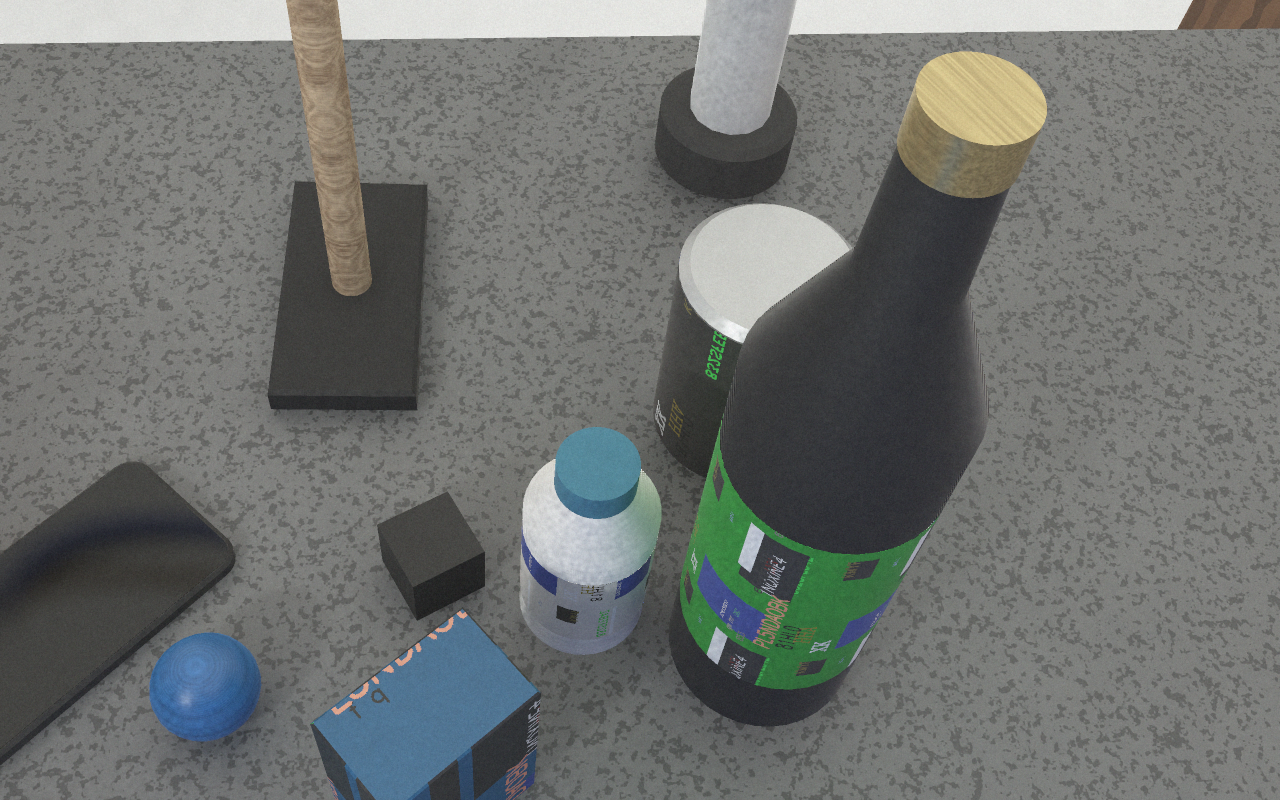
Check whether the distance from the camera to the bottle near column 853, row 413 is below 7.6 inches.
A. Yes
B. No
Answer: B. No
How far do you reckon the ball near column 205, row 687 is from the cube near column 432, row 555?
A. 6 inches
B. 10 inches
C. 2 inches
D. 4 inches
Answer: D. 4 inches
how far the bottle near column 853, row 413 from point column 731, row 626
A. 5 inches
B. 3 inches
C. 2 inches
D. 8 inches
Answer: A. 5 inches
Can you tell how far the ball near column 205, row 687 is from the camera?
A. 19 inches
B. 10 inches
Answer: A. 19 inches
